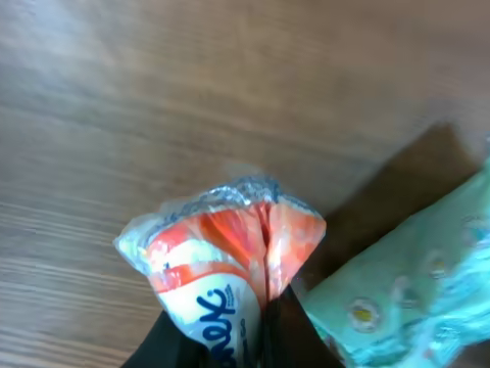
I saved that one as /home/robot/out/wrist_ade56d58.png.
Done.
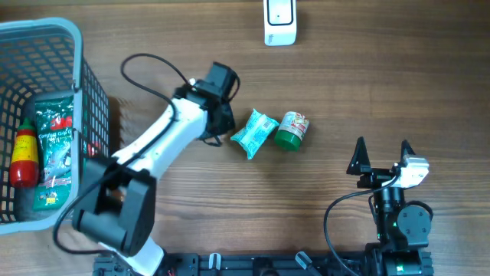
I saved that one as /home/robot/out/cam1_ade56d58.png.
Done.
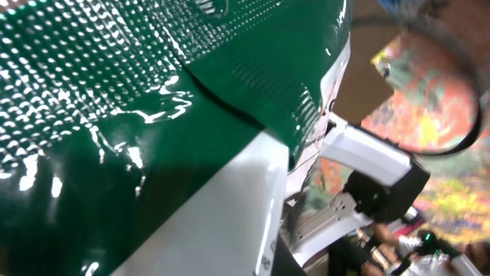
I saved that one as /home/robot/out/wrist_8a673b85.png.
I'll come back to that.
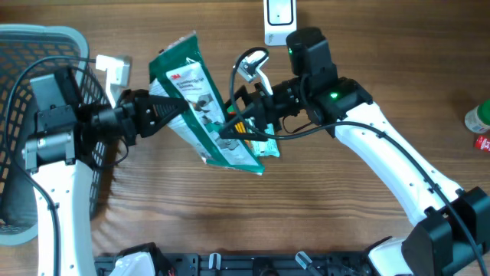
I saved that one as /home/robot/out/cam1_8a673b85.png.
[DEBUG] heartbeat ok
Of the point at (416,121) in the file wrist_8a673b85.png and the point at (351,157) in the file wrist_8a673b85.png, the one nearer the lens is the point at (351,157) in the file wrist_8a673b85.png.
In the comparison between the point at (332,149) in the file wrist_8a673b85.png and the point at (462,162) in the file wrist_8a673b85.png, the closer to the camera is the point at (332,149) in the file wrist_8a673b85.png.
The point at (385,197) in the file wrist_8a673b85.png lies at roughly 39 centimeters from the camera.
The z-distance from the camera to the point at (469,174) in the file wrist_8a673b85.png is 244 centimeters.
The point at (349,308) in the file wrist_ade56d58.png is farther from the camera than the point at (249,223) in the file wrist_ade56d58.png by 7 centimeters.
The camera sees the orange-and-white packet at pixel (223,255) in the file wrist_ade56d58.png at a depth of 7 centimeters.
